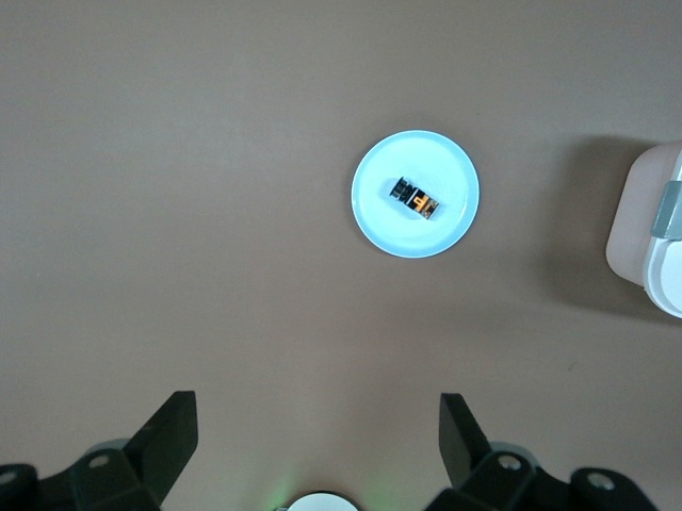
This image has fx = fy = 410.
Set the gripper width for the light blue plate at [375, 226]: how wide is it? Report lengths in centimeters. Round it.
Around 19 cm, I'd say.
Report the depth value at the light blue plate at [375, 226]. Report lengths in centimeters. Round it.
It's roughly 63 cm from the lens.
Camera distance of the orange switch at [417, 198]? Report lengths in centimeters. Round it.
The orange switch at [417, 198] sits about 58 cm away.
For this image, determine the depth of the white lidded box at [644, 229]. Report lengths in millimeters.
Estimated at 516 mm.
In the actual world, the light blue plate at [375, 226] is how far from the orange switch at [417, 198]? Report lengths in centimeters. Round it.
Approximately 8 cm.
